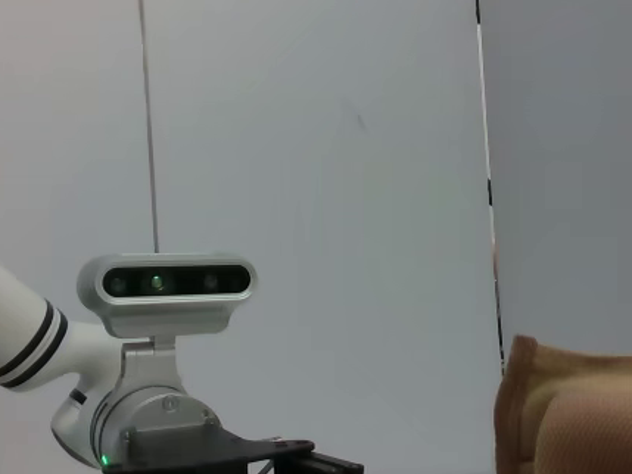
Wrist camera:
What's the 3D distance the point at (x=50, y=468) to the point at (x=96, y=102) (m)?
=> approx. 0.355 m
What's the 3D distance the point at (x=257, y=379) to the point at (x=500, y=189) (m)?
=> approx. 0.364 m
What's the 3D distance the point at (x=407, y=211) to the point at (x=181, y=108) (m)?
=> approx. 0.280 m
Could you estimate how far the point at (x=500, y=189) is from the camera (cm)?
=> approx. 104.9 cm
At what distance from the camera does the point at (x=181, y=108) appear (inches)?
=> approx. 36.2 in
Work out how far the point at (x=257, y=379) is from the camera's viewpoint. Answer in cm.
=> approx. 94.6 cm
